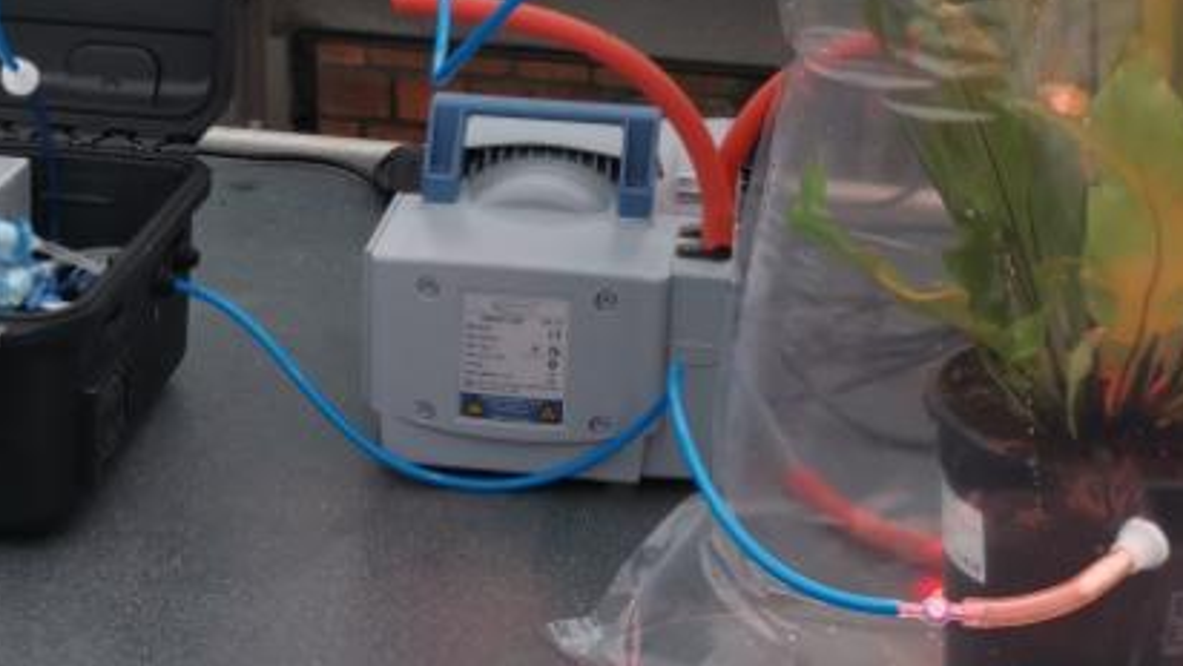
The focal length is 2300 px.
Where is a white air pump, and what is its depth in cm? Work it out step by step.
Position in the image: (544, 291)
Edge pixels: (480, 469), (607, 104)
Size in pixels = √((607 − 480)² + (469 − 104)²) = 386 px
True size ≈ 21.4 cm
Depth = focal length × true size / size in pixels = 2300 × 21.4 / 386 = 127.5 cm
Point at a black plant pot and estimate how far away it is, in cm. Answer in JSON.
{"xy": [1127, 638], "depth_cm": 103.8}
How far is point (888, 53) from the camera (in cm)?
105.7
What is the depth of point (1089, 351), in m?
1.01
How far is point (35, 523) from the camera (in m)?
1.24
